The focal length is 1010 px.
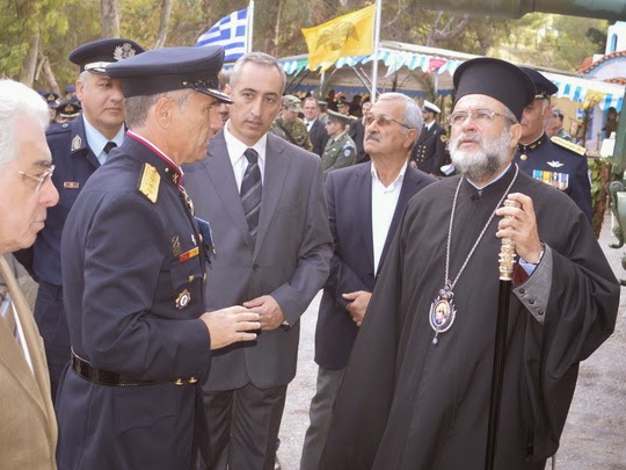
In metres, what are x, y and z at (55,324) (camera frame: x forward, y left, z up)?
(4.50, 1.12, -0.39)

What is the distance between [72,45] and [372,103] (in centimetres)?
2908

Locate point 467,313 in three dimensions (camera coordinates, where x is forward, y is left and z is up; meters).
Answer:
(3.62, -0.56, -0.28)

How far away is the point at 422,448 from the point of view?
3.52 meters

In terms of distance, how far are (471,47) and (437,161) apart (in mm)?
30459

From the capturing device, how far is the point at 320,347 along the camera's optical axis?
16.7ft

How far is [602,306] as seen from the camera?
3523 millimetres

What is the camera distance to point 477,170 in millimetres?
3738

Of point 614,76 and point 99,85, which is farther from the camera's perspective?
point 614,76

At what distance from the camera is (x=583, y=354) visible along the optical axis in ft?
11.4

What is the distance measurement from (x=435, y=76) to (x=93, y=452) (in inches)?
1256

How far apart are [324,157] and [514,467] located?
10.7 metres

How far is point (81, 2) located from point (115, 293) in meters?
27.8

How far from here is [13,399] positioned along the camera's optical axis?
7.14 ft

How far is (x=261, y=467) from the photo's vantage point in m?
4.42

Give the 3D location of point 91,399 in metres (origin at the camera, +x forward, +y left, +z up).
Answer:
(3.22, 0.69, -0.51)

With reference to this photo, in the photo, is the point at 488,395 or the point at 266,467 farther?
the point at 266,467

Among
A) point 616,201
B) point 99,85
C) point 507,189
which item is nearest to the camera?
point 507,189

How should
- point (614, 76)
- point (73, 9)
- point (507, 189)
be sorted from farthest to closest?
1. point (614, 76)
2. point (73, 9)
3. point (507, 189)

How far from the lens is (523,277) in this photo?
3530 mm

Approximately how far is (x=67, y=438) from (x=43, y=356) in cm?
83

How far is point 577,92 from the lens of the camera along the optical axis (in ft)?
84.7
